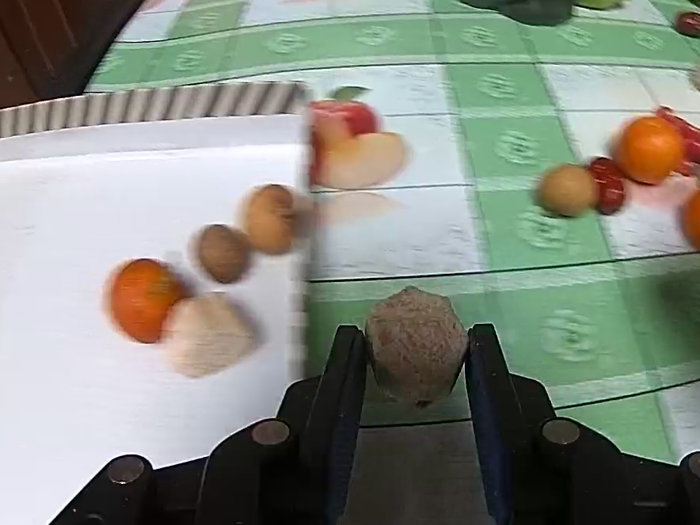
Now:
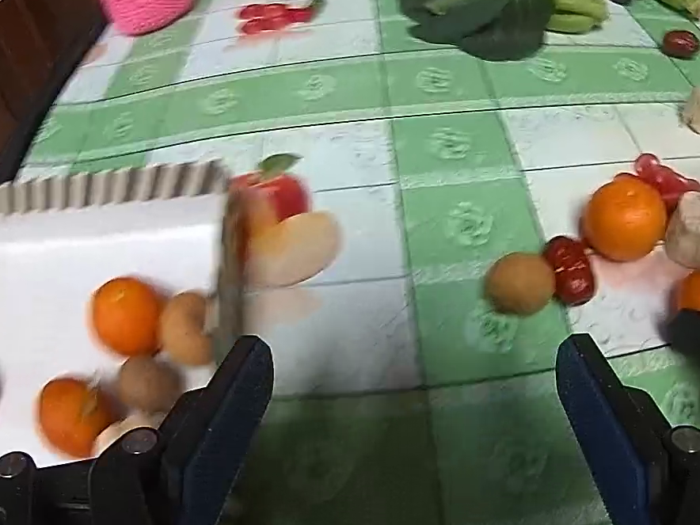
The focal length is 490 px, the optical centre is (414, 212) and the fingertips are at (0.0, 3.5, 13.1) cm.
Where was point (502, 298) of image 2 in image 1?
[550, 204]
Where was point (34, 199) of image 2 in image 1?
[111, 110]
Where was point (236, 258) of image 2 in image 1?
[312, 167]
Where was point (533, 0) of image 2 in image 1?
out of view
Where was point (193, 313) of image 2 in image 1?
[277, 199]
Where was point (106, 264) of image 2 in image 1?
[180, 172]
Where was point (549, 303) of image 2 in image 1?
[590, 212]
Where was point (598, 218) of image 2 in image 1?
[628, 149]
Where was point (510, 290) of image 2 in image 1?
[558, 199]
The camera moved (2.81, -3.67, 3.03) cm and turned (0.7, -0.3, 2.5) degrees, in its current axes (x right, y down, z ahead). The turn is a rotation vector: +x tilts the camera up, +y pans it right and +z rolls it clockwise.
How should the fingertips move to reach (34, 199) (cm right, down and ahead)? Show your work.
Same point in image 1: (111, 110)
Lens distortion: too large to triangulate
Estimated depth ≈ 18.0 cm
Right of the camera ≈ -18.0 cm
Down from the camera ≈ -0.6 cm
From the fingertips = (right, down, depth) - fingertips = (-18.0, -0.6, 18.0) - (0.0, 3.5, 13.1) = (-18.0, -4.1, 4.9) cm
Would closing now pinch that exact spot? no
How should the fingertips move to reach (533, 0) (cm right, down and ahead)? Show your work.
Same point in image 1: out of view, so can't triangulate
Estimated depth ≈ 27.6 cm
Right of the camera ≈ 7.4 cm
Down from the camera ≈ -13.1 cm
From the fingertips = (right, down, depth) - fingertips = (7.4, -13.1, 27.6) - (0.0, 3.5, 13.1) = (7.4, -16.6, 14.5) cm
Would closing now pinch that exact spot? no
